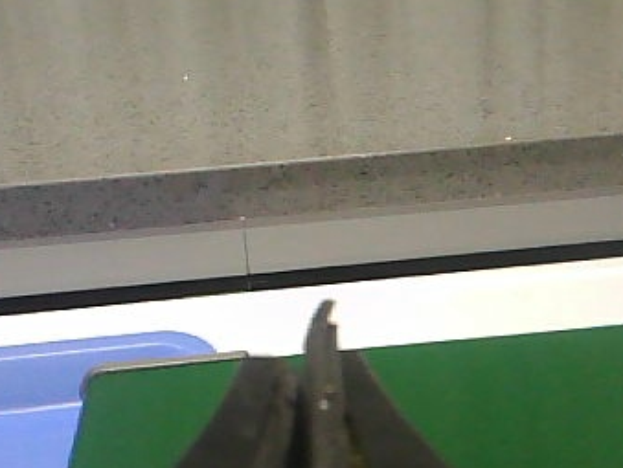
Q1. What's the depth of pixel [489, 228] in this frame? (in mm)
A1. Pixel [489, 228] sits about 614 millimetres away.

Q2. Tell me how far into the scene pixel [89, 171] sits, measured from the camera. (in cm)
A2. Its depth is about 57.7 centimetres.

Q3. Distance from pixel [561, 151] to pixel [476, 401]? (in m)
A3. Roughly 0.245 metres in a straight line.

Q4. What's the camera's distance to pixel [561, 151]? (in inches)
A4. I'd estimate 23.2 inches.

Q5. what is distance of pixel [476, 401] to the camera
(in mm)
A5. Its depth is about 400 millimetres.

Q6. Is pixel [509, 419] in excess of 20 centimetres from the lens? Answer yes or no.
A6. yes

